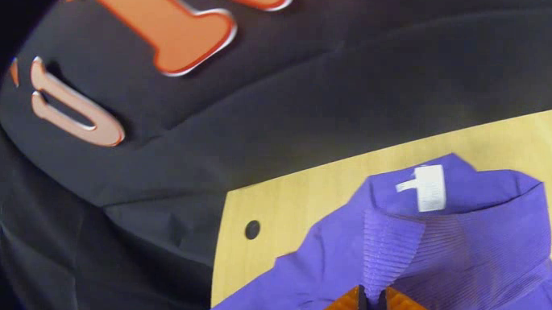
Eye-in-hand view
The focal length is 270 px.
### Locate a purple garment with one point. If something is missing from the image, reply "N/A".
x=482, y=271

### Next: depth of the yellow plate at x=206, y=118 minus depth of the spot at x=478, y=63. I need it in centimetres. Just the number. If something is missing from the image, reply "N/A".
N/A

### Where in the image can you see a white neck tag? If something is missing from the image, reply "N/A".
x=428, y=186

